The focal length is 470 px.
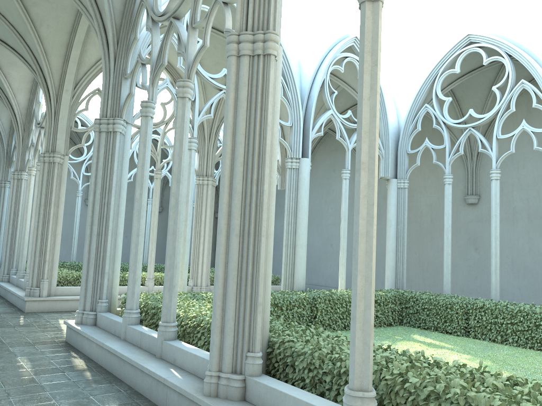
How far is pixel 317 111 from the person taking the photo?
16.8 metres

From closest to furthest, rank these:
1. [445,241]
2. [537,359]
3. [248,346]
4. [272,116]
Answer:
[248,346] → [272,116] → [537,359] → [445,241]

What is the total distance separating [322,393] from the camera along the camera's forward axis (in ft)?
14.4

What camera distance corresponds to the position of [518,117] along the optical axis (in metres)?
15.4

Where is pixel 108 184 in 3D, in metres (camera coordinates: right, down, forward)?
(-2.93, -0.34, 8.45)

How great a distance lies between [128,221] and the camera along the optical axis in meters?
26.5

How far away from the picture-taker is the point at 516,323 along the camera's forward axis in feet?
32.4

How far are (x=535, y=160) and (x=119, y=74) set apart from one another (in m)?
12.8

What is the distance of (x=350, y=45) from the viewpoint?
42.5ft

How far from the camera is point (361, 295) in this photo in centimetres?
352

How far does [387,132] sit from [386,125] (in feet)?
0.70

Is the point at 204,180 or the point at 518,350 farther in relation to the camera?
the point at 204,180

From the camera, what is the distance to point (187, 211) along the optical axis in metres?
9.60

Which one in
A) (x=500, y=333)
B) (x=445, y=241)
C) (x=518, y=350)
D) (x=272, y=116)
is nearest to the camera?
(x=272, y=116)

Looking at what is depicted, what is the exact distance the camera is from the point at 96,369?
6.65 metres

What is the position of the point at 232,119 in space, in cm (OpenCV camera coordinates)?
(-40, -87, 488)

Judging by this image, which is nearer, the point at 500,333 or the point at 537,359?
the point at 537,359

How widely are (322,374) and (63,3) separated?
10.9 meters

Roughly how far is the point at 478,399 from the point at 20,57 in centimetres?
1382

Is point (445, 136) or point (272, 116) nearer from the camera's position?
point (272, 116)

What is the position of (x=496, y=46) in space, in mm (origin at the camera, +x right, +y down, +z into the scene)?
(5680, -3949, 11811)

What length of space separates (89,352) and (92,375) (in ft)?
3.54

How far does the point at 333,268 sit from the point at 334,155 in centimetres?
528
